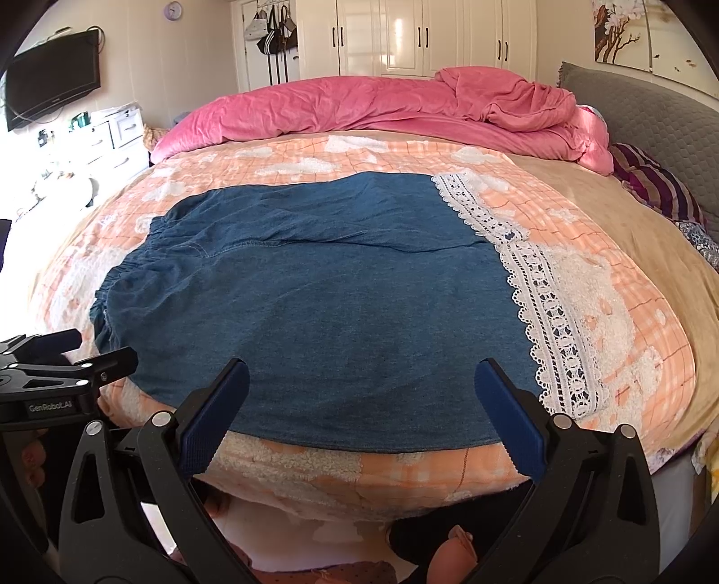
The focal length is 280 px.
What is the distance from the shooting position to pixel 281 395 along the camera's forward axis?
0.172 metres

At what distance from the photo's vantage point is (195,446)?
0.060 m

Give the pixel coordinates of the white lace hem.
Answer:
(543, 305)

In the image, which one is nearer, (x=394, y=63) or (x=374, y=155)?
(x=374, y=155)

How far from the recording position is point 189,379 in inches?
6.90

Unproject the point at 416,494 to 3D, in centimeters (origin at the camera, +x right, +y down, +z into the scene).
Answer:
(4.0, 14.6, 15.1)

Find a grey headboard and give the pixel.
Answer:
(651, 126)

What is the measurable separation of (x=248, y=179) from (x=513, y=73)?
3.289 feet

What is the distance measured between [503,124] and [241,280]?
830mm

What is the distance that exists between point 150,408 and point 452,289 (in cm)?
28.6

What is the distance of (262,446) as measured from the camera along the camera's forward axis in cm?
16.0

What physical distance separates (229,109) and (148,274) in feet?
2.740

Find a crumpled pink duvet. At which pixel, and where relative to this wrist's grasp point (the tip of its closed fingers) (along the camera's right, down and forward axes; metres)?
(404, 108), offset (0.143, -0.603, 0.610)

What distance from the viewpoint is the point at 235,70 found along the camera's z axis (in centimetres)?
237.3

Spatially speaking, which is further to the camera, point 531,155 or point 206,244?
point 531,155

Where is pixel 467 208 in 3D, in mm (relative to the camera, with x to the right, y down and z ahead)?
(152, -110, 358)

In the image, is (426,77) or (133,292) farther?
(426,77)

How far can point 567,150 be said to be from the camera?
2.190ft

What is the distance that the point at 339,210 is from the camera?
35.0 centimetres

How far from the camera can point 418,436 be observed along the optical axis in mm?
151
